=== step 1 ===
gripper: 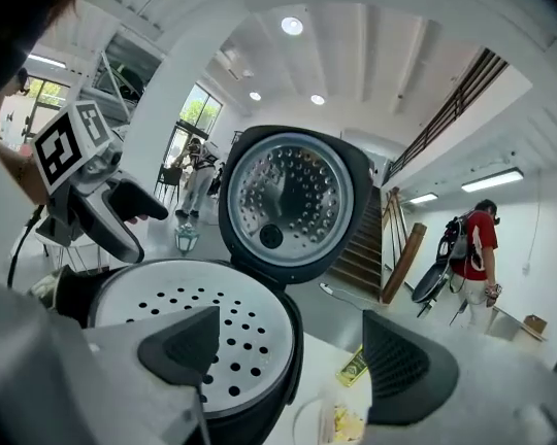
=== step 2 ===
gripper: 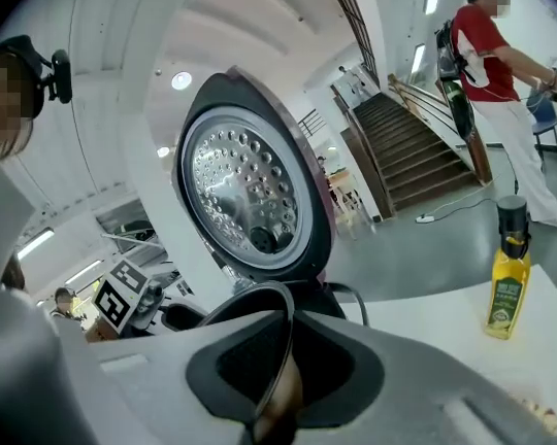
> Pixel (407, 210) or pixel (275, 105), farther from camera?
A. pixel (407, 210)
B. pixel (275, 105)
A
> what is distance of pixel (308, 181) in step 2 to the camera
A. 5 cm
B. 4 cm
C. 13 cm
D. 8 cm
C
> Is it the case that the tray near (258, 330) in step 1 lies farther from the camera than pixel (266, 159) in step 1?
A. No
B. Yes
A
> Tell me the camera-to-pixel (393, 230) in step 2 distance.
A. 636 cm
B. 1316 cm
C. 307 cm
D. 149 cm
D
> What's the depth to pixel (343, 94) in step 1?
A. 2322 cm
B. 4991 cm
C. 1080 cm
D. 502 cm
D
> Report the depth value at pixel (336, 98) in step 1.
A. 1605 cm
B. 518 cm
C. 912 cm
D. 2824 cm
B
